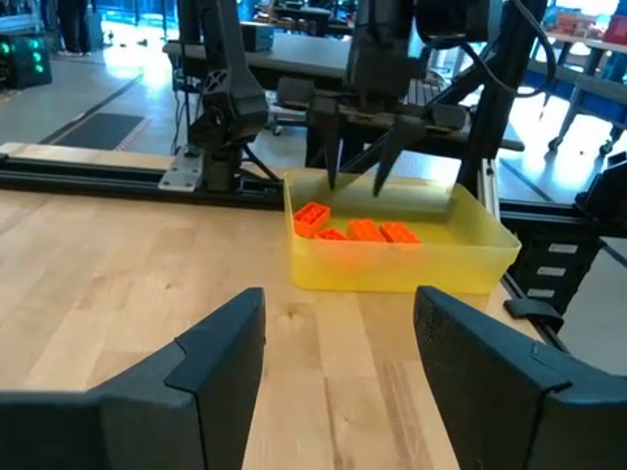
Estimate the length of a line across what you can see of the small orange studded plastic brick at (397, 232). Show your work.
True span ≈ 4.6 cm
Endpoints: (380, 231), (413, 233)
Span in the image = √((413 - 380)² + (233 - 231)²) = 33 px
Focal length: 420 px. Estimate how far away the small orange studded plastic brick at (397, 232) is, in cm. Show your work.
Distance = focal length × true span / span in the image = 420 × 4.6 / 33 = 58.5 cm
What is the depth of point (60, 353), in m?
0.35
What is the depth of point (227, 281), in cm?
45.6
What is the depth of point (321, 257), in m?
0.43
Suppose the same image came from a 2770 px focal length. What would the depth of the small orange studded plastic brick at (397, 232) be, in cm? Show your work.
Distance = focal length × true span / span in the image = 2770 × 4.6 / 33 = 386.1 cm
